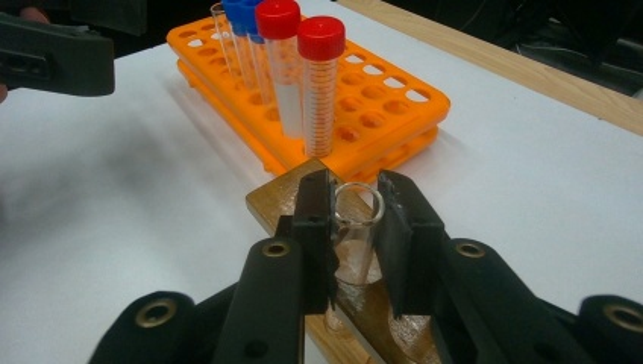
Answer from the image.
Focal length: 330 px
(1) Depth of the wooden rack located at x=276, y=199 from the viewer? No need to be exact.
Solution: 0.12 m.
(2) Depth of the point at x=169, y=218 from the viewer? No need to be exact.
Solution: 0.22 m.
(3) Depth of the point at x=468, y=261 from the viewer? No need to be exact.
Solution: 0.07 m.
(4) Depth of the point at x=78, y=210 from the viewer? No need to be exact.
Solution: 0.23 m.
